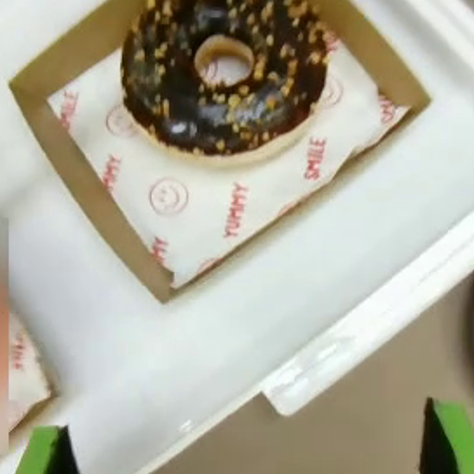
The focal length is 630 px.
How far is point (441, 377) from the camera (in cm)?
26.4
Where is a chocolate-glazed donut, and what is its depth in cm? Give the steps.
Location: (203, 20)
Edges: (121, 67), (326, 67)
Apparent size = 326 - 121 = 205 px
Real size: about 9.0 cm
Distance = focal length * real size / apparent size = 630 * 9.0 / 205 = 27.7 cm
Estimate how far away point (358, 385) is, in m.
0.270
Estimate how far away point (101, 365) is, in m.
0.288
